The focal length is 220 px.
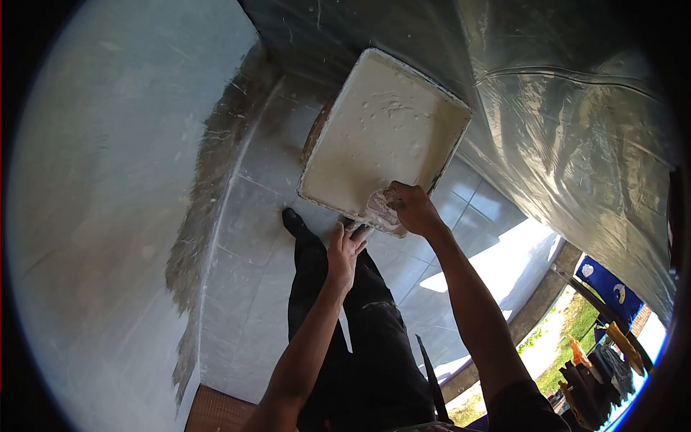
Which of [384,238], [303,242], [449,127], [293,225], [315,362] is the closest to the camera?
[315,362]

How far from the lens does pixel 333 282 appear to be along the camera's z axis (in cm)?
39.2

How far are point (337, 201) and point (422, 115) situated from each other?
0.924 feet

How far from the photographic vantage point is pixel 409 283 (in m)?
1.216

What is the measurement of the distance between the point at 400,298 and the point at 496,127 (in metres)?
1.096

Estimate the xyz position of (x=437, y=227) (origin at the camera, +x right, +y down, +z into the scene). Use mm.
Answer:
(154, 10, 348)

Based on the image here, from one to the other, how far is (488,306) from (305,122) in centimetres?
91.1

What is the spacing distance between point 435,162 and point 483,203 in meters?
0.875

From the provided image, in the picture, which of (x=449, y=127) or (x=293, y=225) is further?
(x=293, y=225)

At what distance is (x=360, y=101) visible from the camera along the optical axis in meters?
0.419

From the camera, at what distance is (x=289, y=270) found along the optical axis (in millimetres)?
1103

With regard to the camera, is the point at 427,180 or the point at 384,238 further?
the point at 384,238

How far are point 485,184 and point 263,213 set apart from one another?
122.2 cm

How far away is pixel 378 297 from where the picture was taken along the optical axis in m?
0.732

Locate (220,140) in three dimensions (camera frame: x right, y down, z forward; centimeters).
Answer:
(-39.8, -25.8, 59.2)

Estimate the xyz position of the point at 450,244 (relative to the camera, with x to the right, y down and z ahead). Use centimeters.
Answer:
(17.4, 3.8, 33.7)

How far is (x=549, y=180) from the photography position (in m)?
0.413

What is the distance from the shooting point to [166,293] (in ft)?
1.857

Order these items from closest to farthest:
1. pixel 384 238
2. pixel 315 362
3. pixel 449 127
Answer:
pixel 315 362 → pixel 449 127 → pixel 384 238

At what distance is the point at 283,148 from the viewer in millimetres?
906

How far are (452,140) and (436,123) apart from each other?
0.058m

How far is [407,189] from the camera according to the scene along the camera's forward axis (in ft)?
1.283

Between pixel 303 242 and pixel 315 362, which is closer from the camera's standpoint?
pixel 315 362
